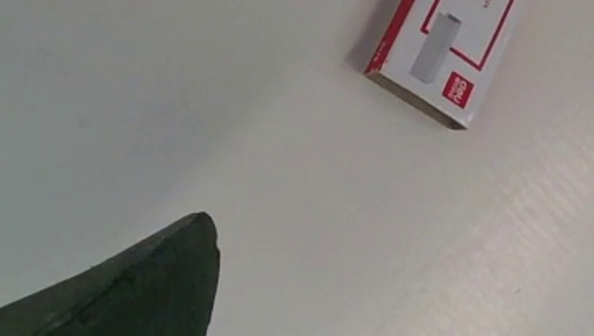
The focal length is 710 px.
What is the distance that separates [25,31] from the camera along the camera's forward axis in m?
0.214

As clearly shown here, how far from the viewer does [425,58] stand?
23.1 cm

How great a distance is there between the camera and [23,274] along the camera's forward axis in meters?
0.213

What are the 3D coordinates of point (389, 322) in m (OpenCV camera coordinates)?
(0.032, 0.052, 0.240)

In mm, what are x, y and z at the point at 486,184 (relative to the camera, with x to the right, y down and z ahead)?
(69, 6, 250)

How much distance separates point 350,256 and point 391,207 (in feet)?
0.071

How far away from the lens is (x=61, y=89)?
0.216m

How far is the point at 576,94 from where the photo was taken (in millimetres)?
261

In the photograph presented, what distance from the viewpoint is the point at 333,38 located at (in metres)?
0.237

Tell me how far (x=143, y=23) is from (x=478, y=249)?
0.134 metres

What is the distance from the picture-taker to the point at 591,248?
262 mm

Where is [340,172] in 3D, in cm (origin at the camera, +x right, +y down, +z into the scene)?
(1.5, 0.2, 23.7)

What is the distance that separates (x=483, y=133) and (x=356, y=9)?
6.4 cm

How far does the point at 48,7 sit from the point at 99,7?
13 mm

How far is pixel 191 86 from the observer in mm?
225

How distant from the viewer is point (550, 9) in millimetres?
258

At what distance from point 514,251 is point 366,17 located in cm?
10.0
